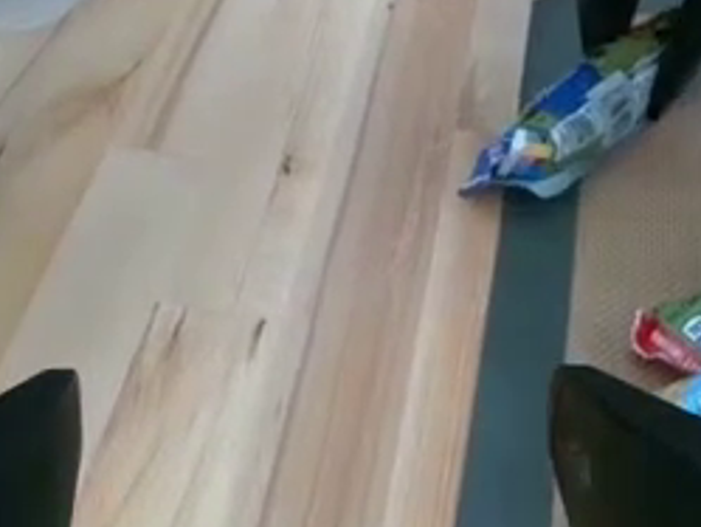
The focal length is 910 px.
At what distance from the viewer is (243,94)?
0.372 meters

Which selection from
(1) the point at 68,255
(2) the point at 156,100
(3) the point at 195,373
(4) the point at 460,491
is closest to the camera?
(4) the point at 460,491

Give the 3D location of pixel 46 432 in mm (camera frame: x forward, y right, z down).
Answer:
(88, -31, 17)

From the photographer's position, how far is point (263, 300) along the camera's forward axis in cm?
30.6

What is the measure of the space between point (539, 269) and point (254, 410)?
105mm

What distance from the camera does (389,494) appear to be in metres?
0.261

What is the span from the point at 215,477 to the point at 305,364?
1.82 inches

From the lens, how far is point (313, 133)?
35.5cm

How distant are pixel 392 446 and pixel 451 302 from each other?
5.6 centimetres

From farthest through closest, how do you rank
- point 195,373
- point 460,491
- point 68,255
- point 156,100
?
point 156,100, point 68,255, point 195,373, point 460,491

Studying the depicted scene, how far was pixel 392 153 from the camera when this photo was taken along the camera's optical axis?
0.347 meters

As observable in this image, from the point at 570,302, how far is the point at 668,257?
38 mm

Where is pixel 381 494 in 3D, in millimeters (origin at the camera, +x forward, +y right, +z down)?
(261, 8, 65)

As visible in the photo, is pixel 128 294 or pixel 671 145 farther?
pixel 671 145

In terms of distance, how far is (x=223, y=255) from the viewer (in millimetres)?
319

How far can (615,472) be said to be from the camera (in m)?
0.095

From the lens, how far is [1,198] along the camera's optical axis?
13.37 inches

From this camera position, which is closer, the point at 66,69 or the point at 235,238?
the point at 235,238

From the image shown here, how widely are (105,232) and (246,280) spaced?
5.8cm

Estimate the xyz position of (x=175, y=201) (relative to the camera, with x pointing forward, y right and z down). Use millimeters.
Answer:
(336, -66, -23)

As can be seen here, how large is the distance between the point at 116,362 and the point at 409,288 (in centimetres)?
9.9

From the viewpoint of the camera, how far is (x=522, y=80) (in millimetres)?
371

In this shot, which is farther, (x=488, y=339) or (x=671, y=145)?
(x=671, y=145)
